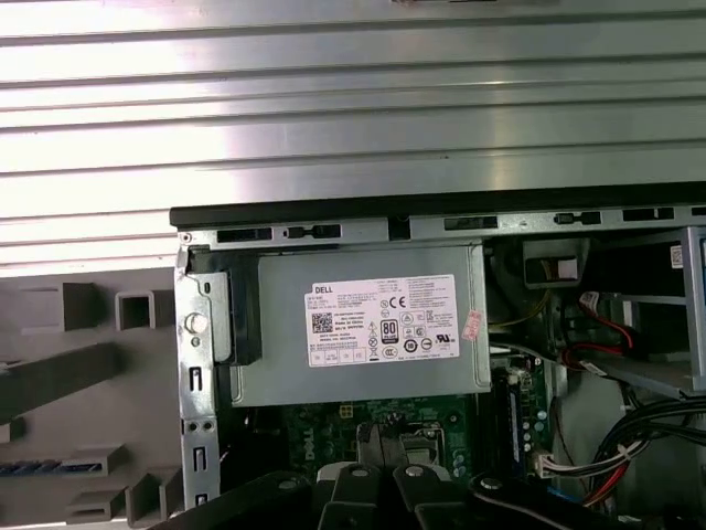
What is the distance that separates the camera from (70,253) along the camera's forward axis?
0.376m

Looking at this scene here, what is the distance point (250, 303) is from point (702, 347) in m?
0.230

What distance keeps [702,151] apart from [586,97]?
11.6cm

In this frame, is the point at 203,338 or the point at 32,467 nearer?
the point at 203,338

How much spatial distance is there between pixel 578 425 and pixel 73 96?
52.6 centimetres

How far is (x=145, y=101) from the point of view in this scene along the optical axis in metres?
0.381

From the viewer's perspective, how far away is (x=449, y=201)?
0.707 feet

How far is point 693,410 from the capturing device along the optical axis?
0.287m

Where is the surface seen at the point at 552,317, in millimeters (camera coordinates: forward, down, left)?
(370, 40, -171)

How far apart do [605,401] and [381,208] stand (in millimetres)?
301

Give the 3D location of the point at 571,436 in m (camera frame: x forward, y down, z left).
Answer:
(0.373, 0.143, -0.190)

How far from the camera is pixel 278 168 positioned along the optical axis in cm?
38.2

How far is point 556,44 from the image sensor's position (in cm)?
38.9

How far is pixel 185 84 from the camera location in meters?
0.382

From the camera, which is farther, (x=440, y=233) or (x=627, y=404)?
(x=627, y=404)

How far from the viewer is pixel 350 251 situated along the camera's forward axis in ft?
0.733

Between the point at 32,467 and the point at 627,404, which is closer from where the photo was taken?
the point at 627,404
